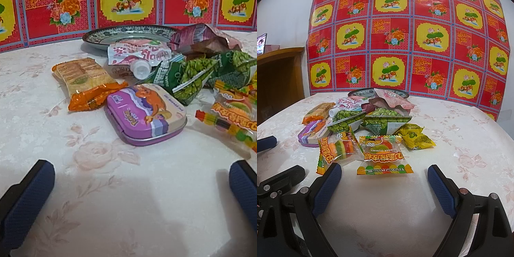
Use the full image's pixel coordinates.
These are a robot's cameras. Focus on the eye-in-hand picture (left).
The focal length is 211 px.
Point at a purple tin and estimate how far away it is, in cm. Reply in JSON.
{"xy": [146, 114], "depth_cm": 14.1}
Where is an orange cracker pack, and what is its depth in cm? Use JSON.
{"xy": [84, 83], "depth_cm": 17.0}
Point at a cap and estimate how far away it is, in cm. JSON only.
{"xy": [141, 69], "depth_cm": 18.3}
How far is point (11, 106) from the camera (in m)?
0.178
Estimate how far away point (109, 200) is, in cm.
10.1
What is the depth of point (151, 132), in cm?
13.1
